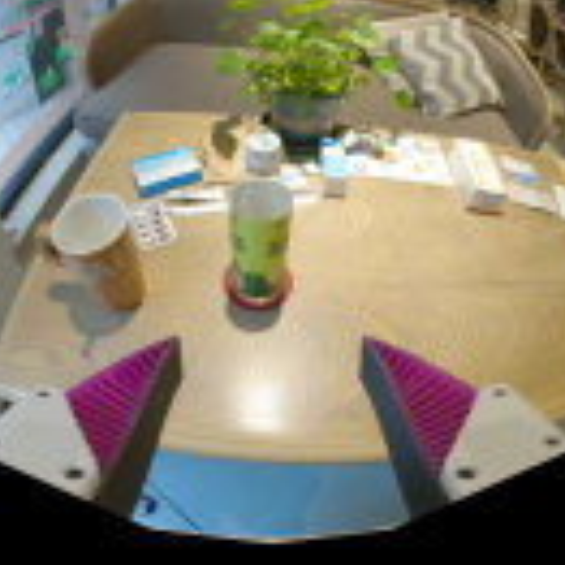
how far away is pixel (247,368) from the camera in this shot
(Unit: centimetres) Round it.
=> Approximately 42 cm
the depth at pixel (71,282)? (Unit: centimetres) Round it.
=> Approximately 46 cm
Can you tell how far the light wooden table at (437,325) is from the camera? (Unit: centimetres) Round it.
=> Approximately 46 cm
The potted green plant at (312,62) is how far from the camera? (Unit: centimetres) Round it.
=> Approximately 51 cm
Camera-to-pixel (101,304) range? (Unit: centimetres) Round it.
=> Approximately 43 cm
